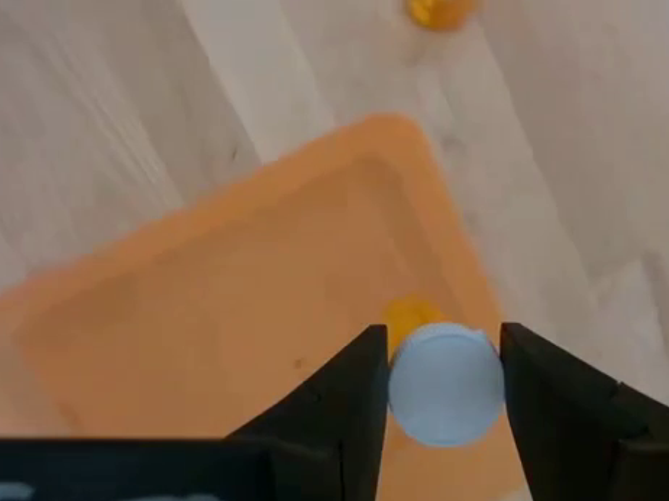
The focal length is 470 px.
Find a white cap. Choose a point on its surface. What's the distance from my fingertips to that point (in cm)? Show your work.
Where the fingertips would meet: pixel (441, 341), depth ≈ 10.9 cm
White cap: pixel (446, 372), depth ≈ 9.9 cm
Forward = object depth - fingertip depth = 9.9 - 10.9 = -1.0 cm
Right of the fingertips ≈ 0.0 cm
Down from the fingertips ≈ 0.5 cm
Straight-line distance = √(forward² + right² + down²) = √((-1.0)² + 0.0² + 0.5²) = 1.1 cm
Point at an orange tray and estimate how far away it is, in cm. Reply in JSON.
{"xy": [160, 338], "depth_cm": 26.1}
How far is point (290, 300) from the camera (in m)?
0.265
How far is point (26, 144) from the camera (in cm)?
24.2
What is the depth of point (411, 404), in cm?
9.9
